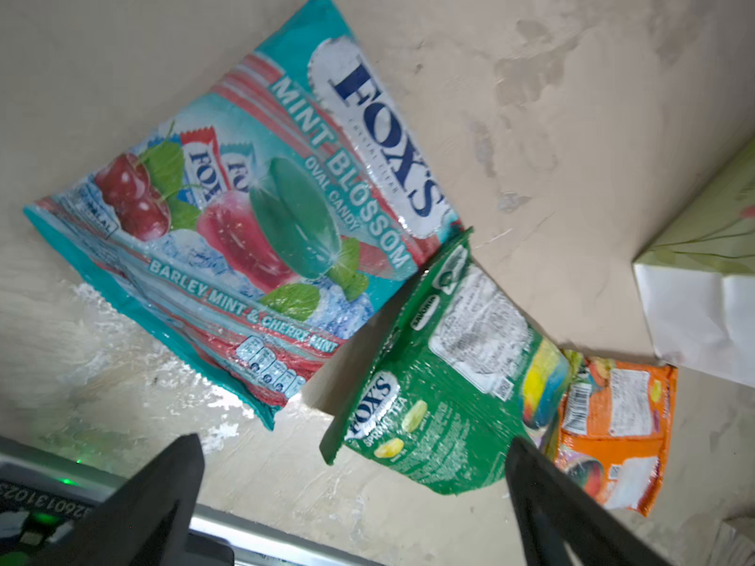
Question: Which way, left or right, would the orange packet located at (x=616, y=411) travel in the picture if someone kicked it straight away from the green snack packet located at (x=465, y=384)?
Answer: right

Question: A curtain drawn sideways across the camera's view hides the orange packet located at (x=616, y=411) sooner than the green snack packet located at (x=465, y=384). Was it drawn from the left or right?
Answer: right

